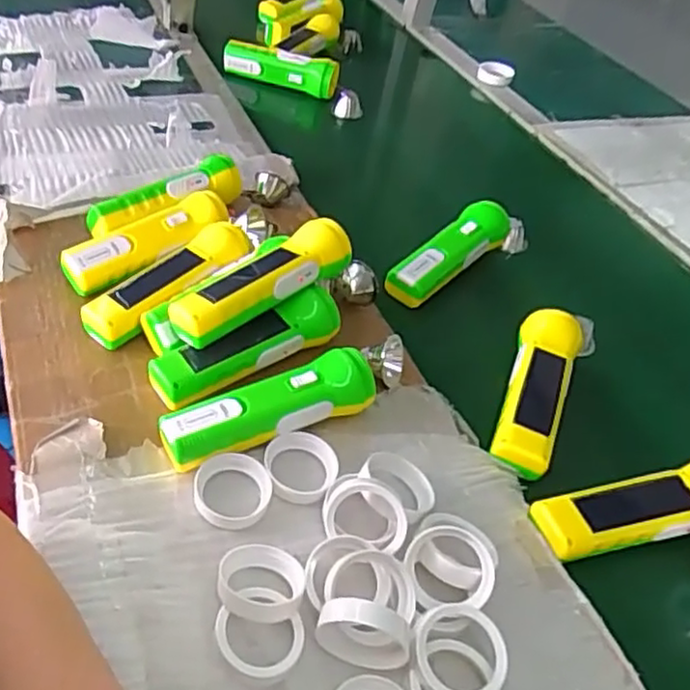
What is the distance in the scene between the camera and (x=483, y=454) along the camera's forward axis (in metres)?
0.53

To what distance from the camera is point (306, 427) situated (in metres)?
0.50

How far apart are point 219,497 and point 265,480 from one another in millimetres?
34

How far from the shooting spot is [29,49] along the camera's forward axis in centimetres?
74.5

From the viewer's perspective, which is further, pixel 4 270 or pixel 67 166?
pixel 67 166

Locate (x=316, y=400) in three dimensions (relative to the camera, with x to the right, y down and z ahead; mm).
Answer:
(-24, 41, 492)

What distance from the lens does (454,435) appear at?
1.790 feet

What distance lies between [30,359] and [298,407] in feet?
0.70

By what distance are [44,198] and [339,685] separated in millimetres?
501

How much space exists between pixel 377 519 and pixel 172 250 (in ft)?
0.94

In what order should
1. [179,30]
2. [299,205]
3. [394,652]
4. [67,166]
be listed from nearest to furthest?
[394,652] < [67,166] < [299,205] < [179,30]

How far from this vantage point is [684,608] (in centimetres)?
51.5

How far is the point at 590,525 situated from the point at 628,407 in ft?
0.86

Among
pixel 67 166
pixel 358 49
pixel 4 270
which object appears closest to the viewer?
pixel 4 270

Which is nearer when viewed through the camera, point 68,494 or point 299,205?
point 68,494

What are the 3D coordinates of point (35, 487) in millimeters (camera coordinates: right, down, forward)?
(-210, 97, 425)

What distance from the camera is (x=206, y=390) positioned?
1.624ft

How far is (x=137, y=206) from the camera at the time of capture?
0.59 m

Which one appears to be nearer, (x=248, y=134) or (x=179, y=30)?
(x=248, y=134)

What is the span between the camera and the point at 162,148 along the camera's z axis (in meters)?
0.72

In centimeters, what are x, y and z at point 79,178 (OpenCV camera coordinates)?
(-27.2, -17.0, 64.8)

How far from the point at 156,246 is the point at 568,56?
0.76 meters

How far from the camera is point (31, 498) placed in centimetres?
42.1
